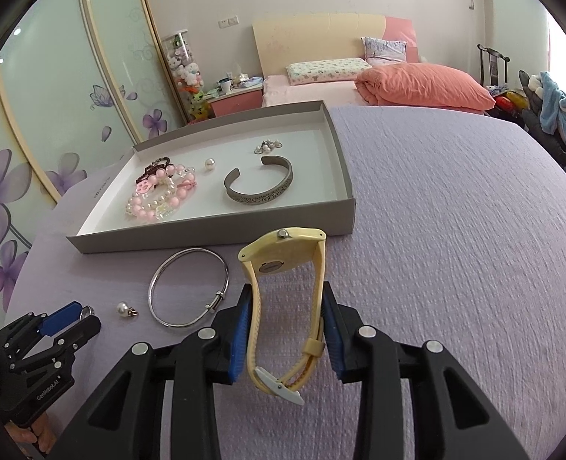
Which of these two is further from the camera: point (x=257, y=97), point (x=242, y=355)?
Point (x=257, y=97)
Depth order question: does point (x=176, y=292) come after point (x=147, y=134) going away from the camera? Yes or no?
No
Is point (x=123, y=186) nearer the camera than point (x=456, y=248), or is it the reverse?
Point (x=456, y=248)
What is the distance between point (x=147, y=134) and point (x=257, y=97), measured point to point in centimeters? Roughly is fine. Don't use digits.
Ninety-two centimetres
Point (x=415, y=323): less than 6 centimetres from camera? Yes or no?
No
What's the spatial distance between point (x=123, y=186) and point (x=415, y=323) in centimeters? Roughly is fine. Don't use digits.
Forty centimetres
